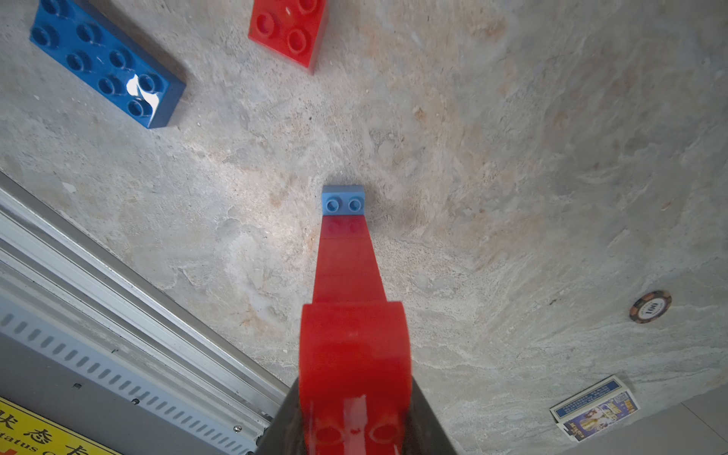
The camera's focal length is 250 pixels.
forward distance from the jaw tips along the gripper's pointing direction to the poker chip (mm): 155
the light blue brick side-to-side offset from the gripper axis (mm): left: 9
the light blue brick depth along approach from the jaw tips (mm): 112
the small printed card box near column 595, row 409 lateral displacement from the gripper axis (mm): right: 309
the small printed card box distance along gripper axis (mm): 142
